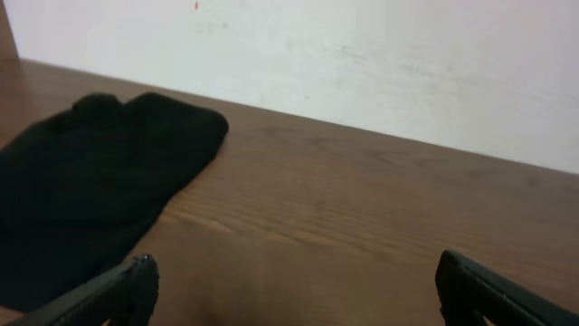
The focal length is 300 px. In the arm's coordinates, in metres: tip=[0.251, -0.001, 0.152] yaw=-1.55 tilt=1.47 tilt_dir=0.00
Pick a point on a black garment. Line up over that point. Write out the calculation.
Black garment: pixel (97, 166)
Going straight down, the gripper lands: below the image
Error right in the image ≈ -0.180 m
Error up in the image ≈ 0.194 m
Image right, in the arm's axes = (cos(yaw), sin(yaw)) = (cos(-1.55), sin(-1.55)) = (0.021, -1.000)
Image up, in the arm's axes = (-sin(yaw), cos(yaw)) = (1.000, 0.021)
Move = error right × image right + error up × image up = -0.180 × (0.021, -1.000) + 0.194 × (1.000, 0.021) = (0.190, 0.184) m
New position = tip + move = (0.251, -0.001) + (0.190, 0.184) = (0.441, 0.183) m
Length of the move = √(0.190² + 0.184²) = 0.264 m
Lined up to begin with (within 0.02 m)? 0.264 ≥ 0.02, so no
